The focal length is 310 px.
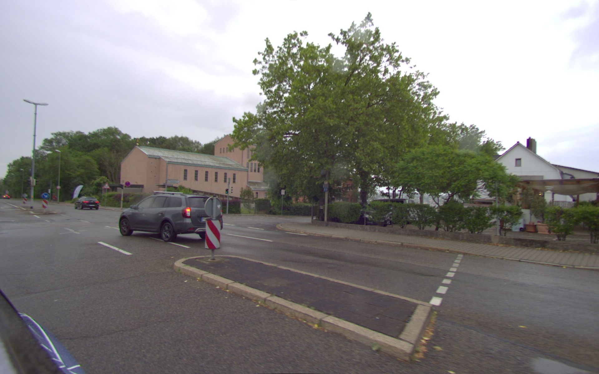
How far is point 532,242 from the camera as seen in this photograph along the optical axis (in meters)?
10.4

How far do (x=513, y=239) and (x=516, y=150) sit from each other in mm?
29632

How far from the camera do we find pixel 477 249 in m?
10.0

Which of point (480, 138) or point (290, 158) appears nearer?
point (290, 158)

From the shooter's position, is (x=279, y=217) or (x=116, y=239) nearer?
(x=116, y=239)

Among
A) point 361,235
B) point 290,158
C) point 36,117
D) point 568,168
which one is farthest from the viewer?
point 568,168

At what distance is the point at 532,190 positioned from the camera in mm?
14898

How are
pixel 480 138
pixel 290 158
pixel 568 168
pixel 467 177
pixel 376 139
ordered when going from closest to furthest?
pixel 467 177, pixel 376 139, pixel 290 158, pixel 568 168, pixel 480 138

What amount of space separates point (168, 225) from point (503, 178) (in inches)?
478

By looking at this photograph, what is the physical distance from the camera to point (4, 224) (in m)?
15.3

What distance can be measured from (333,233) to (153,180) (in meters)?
58.5

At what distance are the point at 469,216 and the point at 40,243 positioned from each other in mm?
14629

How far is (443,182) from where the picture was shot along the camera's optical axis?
12.8 meters

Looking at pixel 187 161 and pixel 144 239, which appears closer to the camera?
pixel 144 239

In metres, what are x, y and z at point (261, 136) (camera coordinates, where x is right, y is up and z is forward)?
(-2.03, 2.95, 19.10)

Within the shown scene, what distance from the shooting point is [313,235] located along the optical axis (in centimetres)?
1429

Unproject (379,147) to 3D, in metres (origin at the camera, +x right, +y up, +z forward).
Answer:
(4.36, 1.93, 16.10)

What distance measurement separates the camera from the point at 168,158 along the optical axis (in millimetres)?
65151

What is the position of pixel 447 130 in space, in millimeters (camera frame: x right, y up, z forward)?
(21162, 7490, 43197)

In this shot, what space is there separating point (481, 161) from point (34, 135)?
3811 centimetres

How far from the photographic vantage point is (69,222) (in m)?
16.7

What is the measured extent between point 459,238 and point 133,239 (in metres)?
11.8

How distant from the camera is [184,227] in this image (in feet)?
31.5
